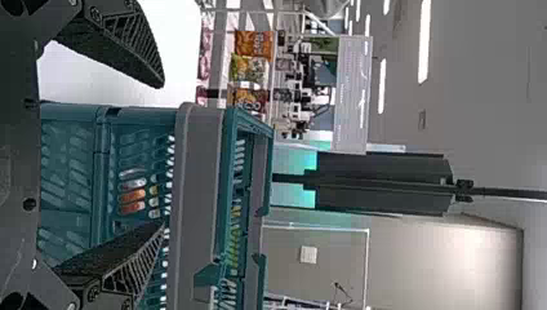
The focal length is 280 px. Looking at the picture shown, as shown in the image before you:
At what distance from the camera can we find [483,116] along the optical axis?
2.733 meters

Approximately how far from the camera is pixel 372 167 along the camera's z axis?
1529 mm

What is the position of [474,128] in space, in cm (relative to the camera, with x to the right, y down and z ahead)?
(207.0, -26.2, 285.9)

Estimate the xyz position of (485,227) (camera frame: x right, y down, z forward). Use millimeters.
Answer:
(1595, 557, 2079)

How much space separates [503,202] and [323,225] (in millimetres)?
1524

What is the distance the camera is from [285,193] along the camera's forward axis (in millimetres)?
2356

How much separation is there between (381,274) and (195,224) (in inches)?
89.17

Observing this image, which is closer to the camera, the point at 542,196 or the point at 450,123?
the point at 542,196

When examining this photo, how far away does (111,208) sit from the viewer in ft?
1.014

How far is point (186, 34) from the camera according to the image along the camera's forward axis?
68.3 centimetres

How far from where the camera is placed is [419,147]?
13.218 feet

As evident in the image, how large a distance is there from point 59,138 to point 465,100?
3695mm

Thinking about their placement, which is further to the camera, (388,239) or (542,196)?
(388,239)

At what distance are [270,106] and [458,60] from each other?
120.39 inches

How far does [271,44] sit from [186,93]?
3.477ft

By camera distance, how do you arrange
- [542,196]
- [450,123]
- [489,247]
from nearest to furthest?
[542,196], [489,247], [450,123]

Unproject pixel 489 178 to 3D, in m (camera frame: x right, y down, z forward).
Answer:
(1.973, 0.228, 2.527)

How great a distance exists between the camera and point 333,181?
148.0cm

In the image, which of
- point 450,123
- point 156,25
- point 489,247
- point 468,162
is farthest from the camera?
point 450,123

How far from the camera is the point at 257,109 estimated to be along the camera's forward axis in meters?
1.641

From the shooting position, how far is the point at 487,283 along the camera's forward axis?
2.057 metres

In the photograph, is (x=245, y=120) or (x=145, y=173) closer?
(x=145, y=173)
